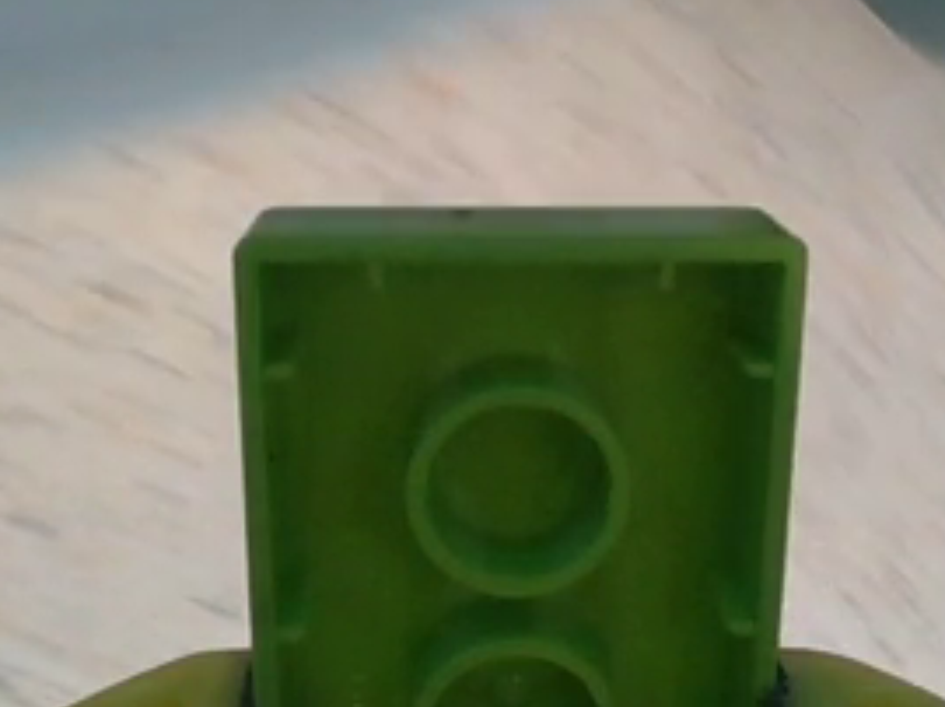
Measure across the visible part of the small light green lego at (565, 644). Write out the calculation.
Actual size ≈ 3.0 cm
Opposite edges: (257, 644), (775, 644)
Size in pixels = 775 - 257 = 518 px
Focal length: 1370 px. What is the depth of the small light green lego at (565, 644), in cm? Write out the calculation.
Depth = focal length · actual size / size in pixels = 1370 · 3.0 / 518 = 7.9 cm
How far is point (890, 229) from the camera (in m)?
0.237
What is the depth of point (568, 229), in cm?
7.6
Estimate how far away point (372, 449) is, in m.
0.080
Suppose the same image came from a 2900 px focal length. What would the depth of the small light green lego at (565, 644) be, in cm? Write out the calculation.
Depth = focal length · actual size / size in pixels = 2900 · 3.0 / 518 = 16.8 cm
